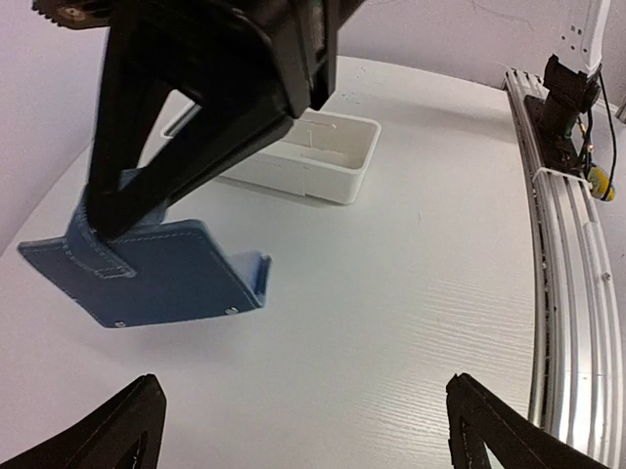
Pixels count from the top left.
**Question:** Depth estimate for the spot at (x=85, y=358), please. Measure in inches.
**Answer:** The spot at (x=85, y=358) sits about 11 in away.

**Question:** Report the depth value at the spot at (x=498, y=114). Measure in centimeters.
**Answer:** The spot at (x=498, y=114) sits about 49 cm away.

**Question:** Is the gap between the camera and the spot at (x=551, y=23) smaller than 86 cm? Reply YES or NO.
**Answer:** YES

